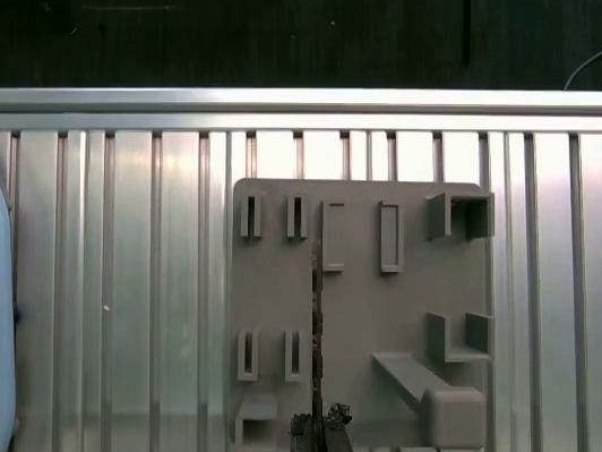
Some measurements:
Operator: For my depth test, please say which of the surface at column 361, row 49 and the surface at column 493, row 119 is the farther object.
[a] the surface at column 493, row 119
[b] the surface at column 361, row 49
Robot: [b]
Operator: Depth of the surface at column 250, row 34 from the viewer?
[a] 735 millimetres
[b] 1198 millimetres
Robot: [b]
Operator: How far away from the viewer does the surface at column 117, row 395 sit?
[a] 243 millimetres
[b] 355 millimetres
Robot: [b]
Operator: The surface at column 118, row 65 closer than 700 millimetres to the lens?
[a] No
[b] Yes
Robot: [a]
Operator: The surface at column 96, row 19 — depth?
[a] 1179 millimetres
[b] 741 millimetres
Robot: [a]
